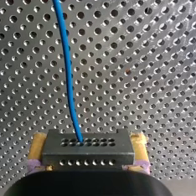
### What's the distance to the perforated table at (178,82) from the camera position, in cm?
35.5

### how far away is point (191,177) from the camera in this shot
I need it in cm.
47.1

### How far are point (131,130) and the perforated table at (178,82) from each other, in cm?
10.7

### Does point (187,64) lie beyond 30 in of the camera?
No.

